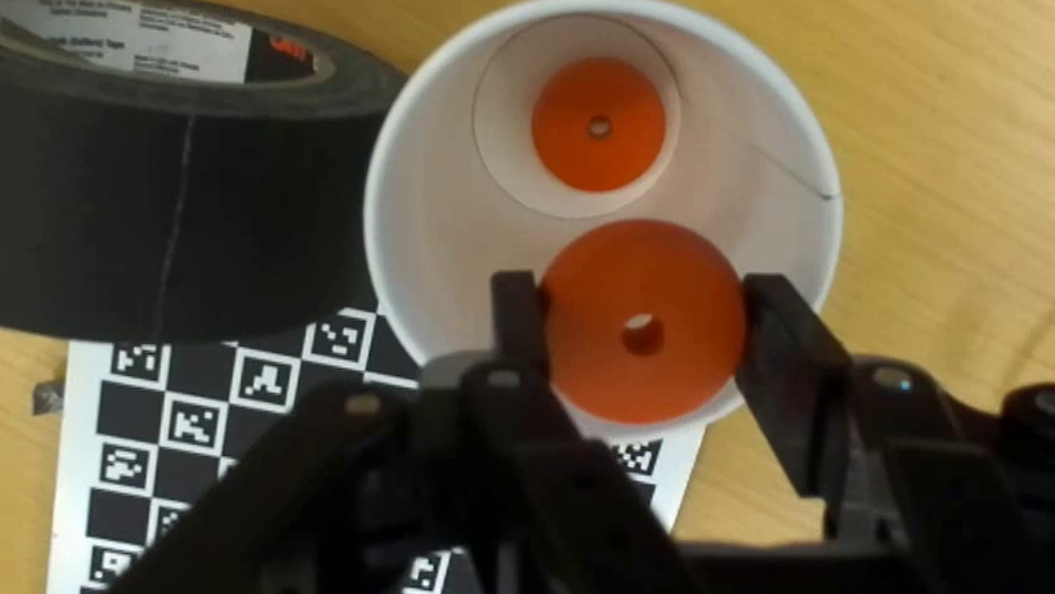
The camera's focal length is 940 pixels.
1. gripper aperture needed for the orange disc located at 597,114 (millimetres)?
38 mm
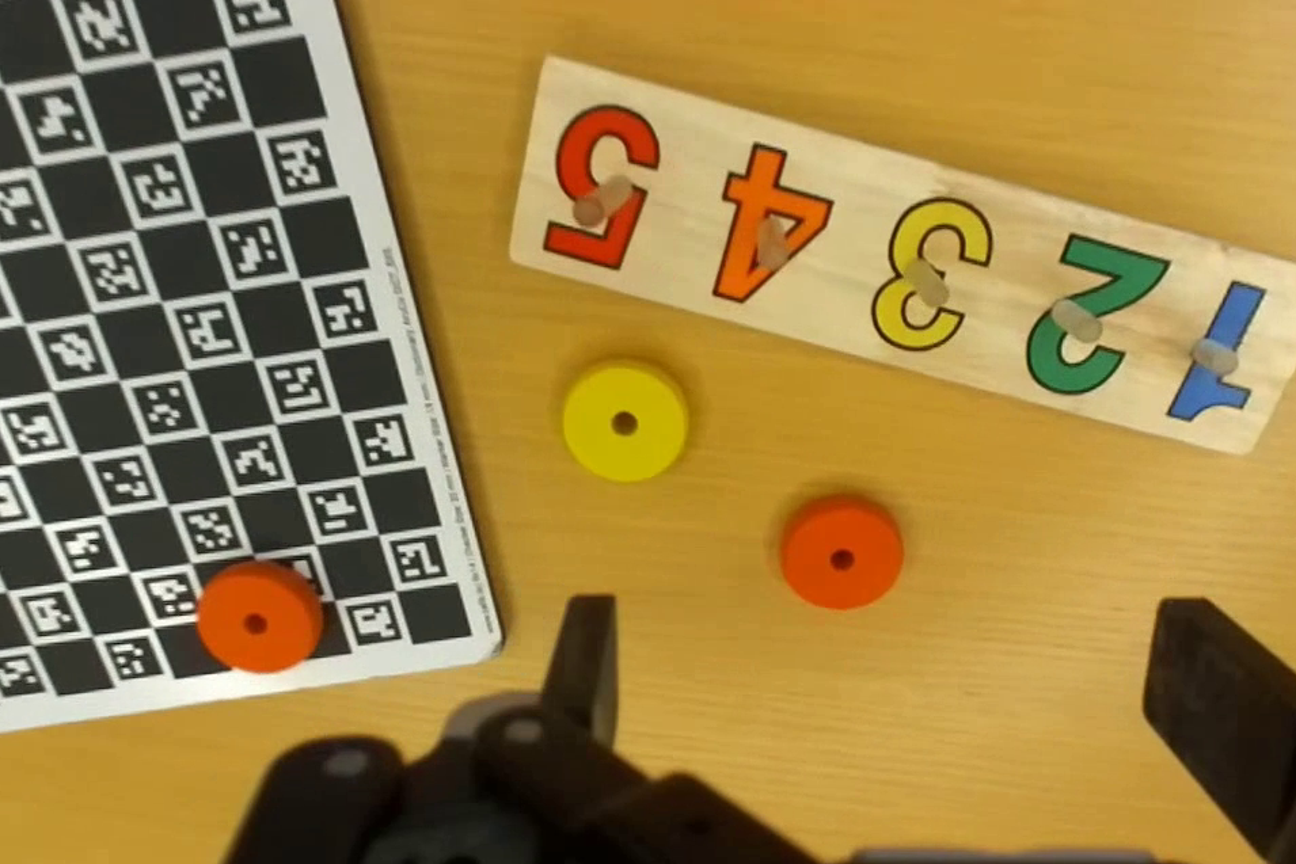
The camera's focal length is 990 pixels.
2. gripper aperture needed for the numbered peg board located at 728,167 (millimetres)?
53 mm
